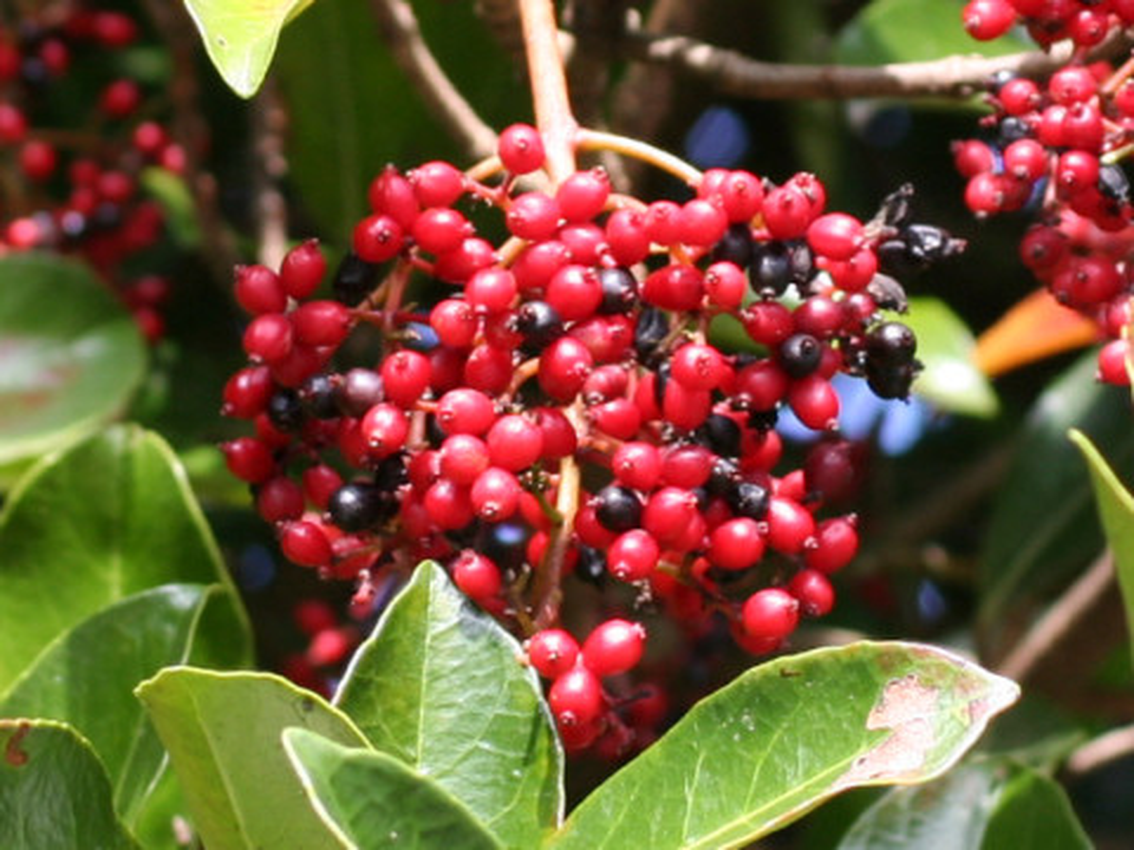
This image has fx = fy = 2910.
how about the bunch of red berries at (572, 402), is it farther than 10 inches from the camera
Answer:
yes
Along the viewing direction, how far away is the spot at pixel (811, 388)? Answer in a sentence.
Answer:
The scene depth at the spot at pixel (811, 388) is 18.5 inches.
Along the viewing direction, how far away is the spot at pixel (393, 407)? Answer in a sentence.
Answer:
The distance from the camera to the spot at pixel (393, 407) comes out to 18.3 inches.
distance from the spot at pixel (126, 534) to the bunch of red berries at (572, 402)? Answer in a sentence.
Answer:
As the crow flies, the spot at pixel (126, 534) to the bunch of red berries at (572, 402) is 4.8 inches.
Estimate how far from the lens the spot at pixel (1009, 518) is. Answer in a sentence.
Answer:
Along the camera's viewing axis, the spot at pixel (1009, 518) is 26.7 inches out.
